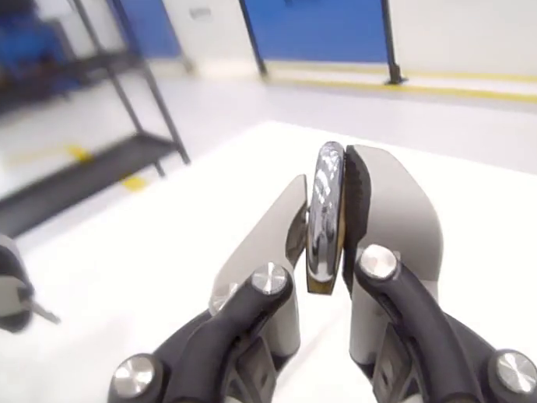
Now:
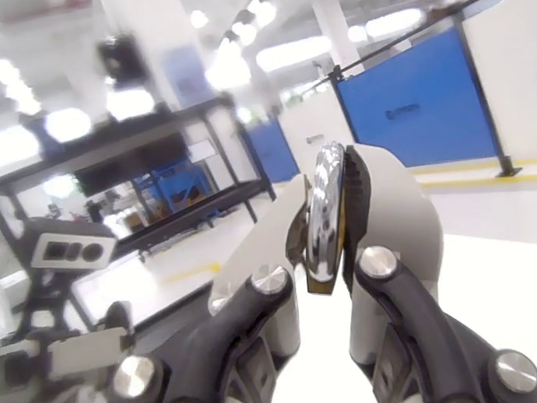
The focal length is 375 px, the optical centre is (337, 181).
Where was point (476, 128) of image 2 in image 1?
[373, 31]
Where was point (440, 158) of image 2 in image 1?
[333, 57]
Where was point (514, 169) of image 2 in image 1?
[402, 79]
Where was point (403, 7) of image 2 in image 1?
out of view
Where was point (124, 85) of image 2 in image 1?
out of view
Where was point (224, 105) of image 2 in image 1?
out of view
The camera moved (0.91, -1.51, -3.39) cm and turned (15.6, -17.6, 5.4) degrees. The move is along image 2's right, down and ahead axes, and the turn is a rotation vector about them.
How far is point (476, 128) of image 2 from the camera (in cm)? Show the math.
Same point in image 1: (373, 31)
Lens distortion: small
Corrected for the turn = (373, 31) rotated by (-15.6, 17.6, -5.4) degrees = (480, 126)
Parallax in x = 480 - 476 = 4 px, too small to triangulate
Depth ≈ 254.3 cm
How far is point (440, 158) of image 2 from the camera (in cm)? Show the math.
Same point in image 1: (333, 57)
Lens distortion: small
Corrected for the turn = (333, 57) rotated by (-15.6, 17.6, -5.4) degrees = (442, 157)
Parallax in x = 442 - 440 = 2 px, too small to triangulate
Depth ≈ 292.2 cm
